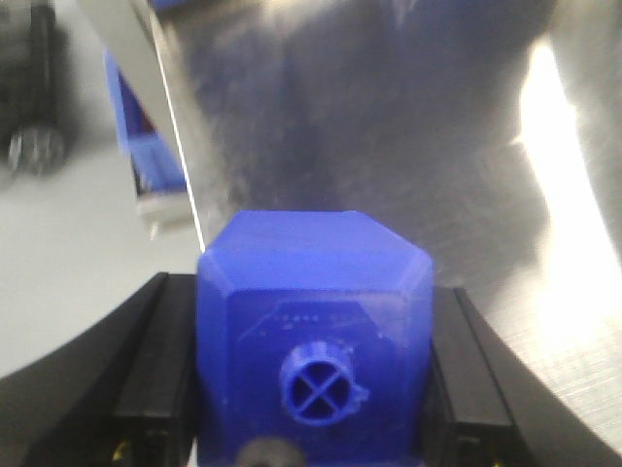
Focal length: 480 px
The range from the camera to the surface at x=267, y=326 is 3 in.
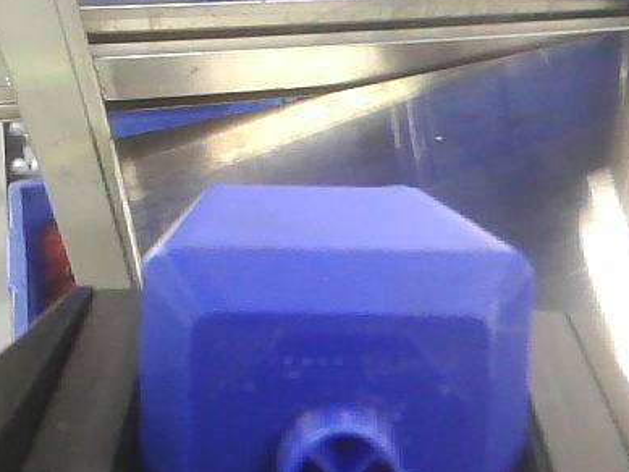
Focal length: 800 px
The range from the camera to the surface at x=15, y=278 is 38 in.
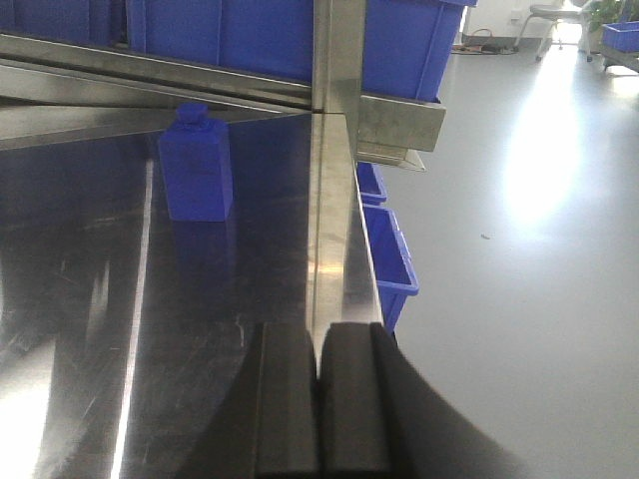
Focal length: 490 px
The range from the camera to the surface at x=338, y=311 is 12 in.
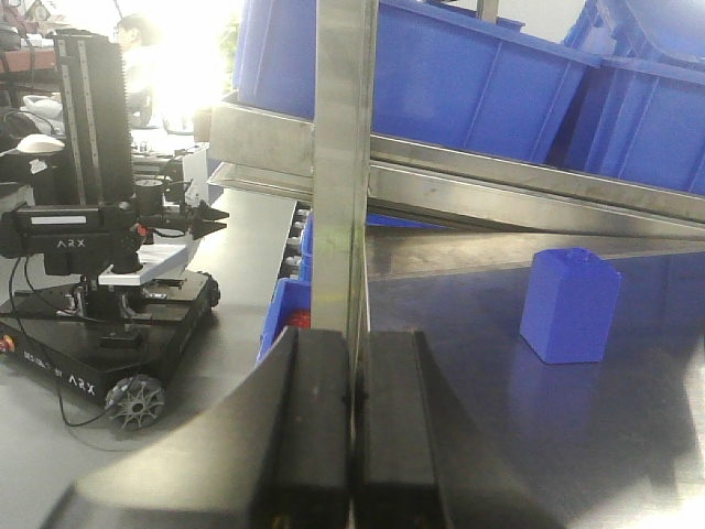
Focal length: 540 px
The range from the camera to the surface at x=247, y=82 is 27 in.
